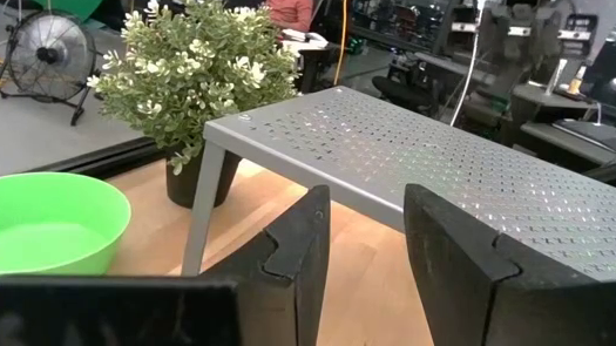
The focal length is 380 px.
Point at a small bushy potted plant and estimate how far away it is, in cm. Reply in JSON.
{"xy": [203, 69], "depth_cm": 31.4}
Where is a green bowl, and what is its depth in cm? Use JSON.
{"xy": [34, 222], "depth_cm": 31.6}
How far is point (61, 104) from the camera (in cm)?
238.7
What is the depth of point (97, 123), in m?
2.305
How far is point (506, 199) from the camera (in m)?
0.251
